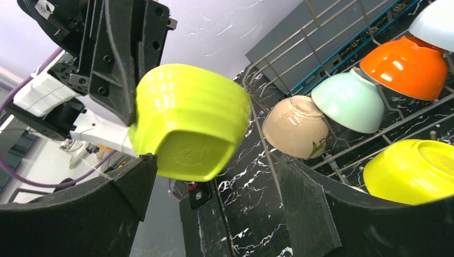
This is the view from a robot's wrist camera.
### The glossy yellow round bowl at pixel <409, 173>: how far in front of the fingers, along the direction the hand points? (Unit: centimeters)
Approx. 2.4 centimeters.

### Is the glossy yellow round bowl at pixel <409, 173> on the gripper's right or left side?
Right, judging by the image.

